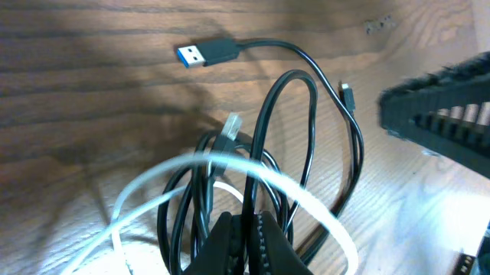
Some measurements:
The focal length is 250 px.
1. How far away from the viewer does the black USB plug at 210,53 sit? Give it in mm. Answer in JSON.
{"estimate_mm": 159}
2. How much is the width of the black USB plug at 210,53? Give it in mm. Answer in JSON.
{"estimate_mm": 15}
